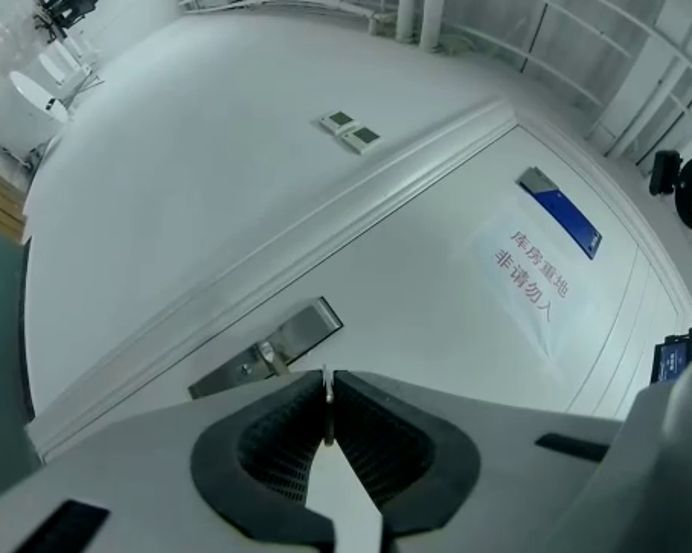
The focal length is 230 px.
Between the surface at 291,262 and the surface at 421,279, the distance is 0.261 meters.
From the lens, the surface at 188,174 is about 0.567 meters away.
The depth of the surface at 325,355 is 0.409 meters.
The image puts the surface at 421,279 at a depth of 0.448 meters.
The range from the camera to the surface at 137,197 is 0.552 meters.
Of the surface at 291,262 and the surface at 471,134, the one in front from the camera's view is the surface at 291,262.
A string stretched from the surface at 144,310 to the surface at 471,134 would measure 0.985 meters.
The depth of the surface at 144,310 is 0.423 meters.
